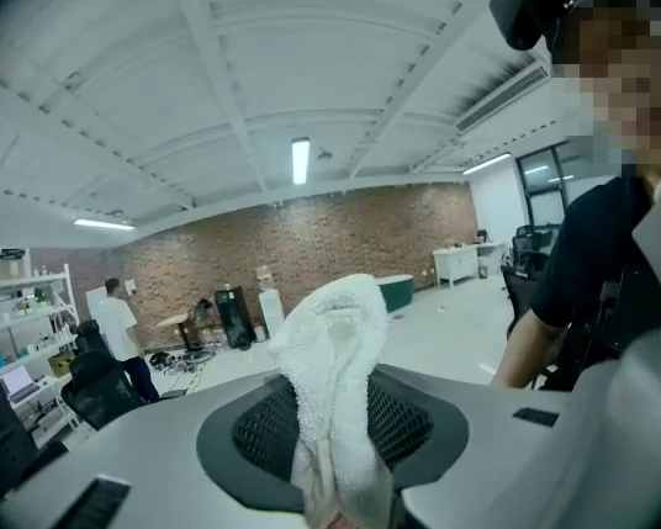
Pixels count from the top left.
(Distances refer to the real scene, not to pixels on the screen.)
distance the spot at (302, 318) to the spot at (361, 248): 3.7 m.
depth to the spot at (361, 248): 3.8 m.
camera-nearest of the spot at (170, 160) and the spot at (340, 184): The spot at (170, 160).
dist the spot at (268, 317) to the spot at (418, 316): 2.6 m.
